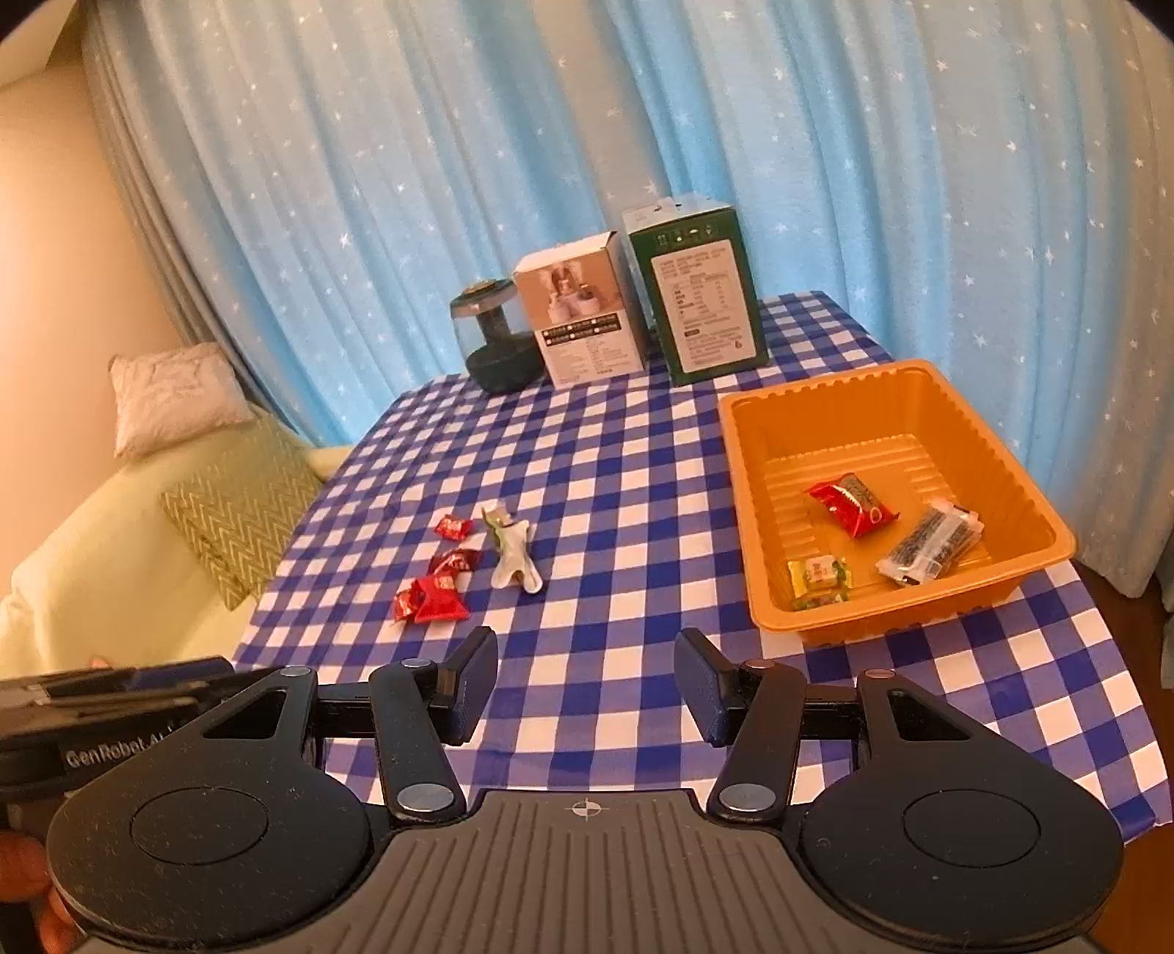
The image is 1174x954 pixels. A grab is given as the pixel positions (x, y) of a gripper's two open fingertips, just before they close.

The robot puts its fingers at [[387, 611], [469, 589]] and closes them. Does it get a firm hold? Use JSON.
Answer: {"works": true}

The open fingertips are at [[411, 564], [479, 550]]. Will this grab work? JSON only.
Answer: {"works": false, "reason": "off_balance"}

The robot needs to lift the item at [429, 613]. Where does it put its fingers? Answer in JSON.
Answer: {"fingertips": [[390, 599], [468, 582]]}

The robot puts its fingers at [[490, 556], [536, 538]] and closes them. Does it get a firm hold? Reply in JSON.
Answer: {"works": true}

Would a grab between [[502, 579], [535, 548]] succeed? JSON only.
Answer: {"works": false, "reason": "finger_hits_object"}

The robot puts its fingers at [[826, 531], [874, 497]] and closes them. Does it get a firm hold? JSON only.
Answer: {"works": true}

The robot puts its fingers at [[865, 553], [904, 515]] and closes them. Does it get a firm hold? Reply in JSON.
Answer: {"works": false, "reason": "misses"}

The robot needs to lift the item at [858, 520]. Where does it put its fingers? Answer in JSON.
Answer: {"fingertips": [[817, 535], [876, 489]]}

